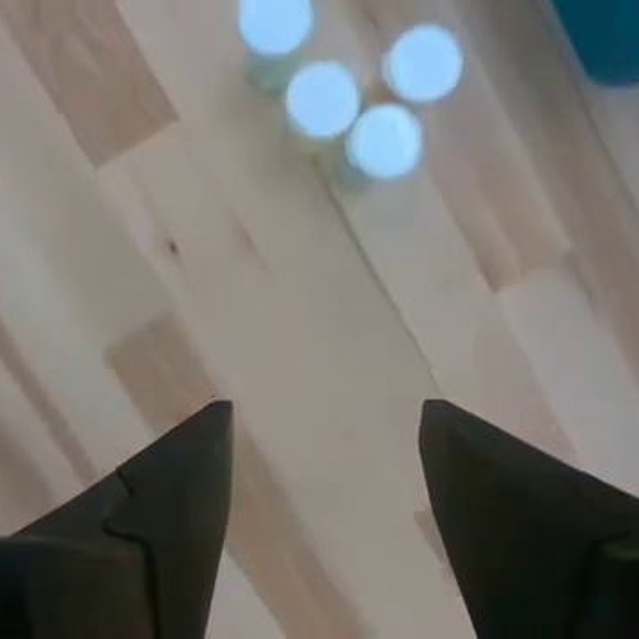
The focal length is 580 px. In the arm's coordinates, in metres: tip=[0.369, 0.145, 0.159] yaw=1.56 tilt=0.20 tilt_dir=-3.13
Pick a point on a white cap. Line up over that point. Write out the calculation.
White cap: at (423, 64)
Going straight down, the gripper lands at: (301, 307)
Offset right in the image ≈ 0.041 m
Offset up in the image ≈ 0.094 m
Image right, in the arm's axes = (cos(yaw), sin(yaw)) = (cos(1.56), sin(1.56)) = (0.011, 1.000)
Image up, in the arm's axes = (-sin(yaw), cos(yaw)) = (-1.000, 0.011)
Move = offset right · image right + offset up · image up = 0.041 · (0.011, 1.000) + 0.094 · (-1.000, 0.011) = (-0.094, 0.042) m
Goal = tip + move = (0.369, 0.145) + (-0.094, 0.042) = (0.275, 0.187) m
Distance to move = √((-0.094)² + 0.042²) = 0.103 m
Lined up before the move (within 0.02 m)? 0.103 ≥ 0.02, so no
